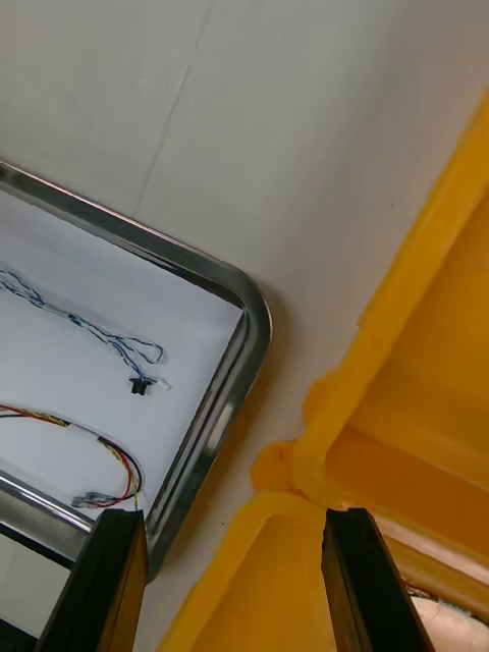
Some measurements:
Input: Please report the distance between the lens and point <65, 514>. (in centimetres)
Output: Somewhere near 31.7 centimetres.
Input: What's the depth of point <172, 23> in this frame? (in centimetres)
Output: It's roughly 22.4 centimetres from the lens.
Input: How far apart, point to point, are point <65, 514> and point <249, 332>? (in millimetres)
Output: That's roughly 218 millimetres.
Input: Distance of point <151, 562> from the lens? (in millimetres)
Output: The camera is 281 millimetres from point <151, 562>.
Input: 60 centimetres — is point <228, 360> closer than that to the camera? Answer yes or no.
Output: yes
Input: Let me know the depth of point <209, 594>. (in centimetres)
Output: The depth is 23.4 centimetres.
